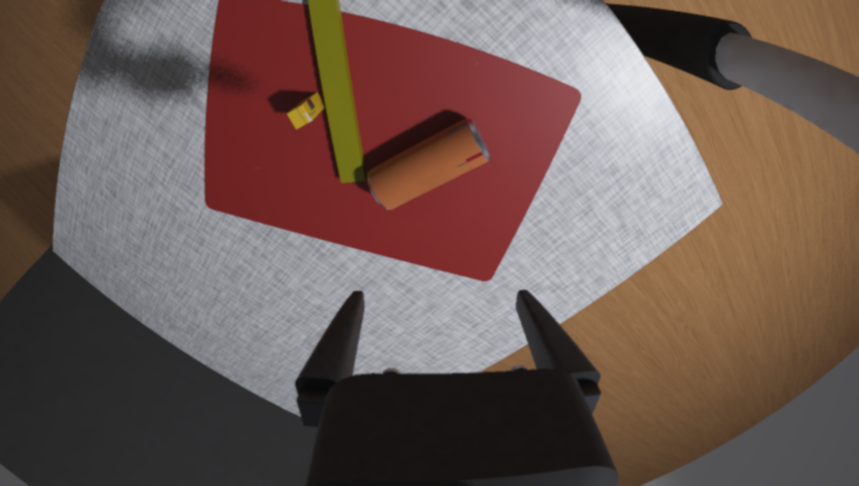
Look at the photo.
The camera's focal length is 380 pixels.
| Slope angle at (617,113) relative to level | 0 deg |
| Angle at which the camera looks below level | 55 deg |
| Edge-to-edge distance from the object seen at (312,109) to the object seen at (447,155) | 8.8 centimeters |
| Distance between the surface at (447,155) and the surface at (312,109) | 15.0 centimeters |
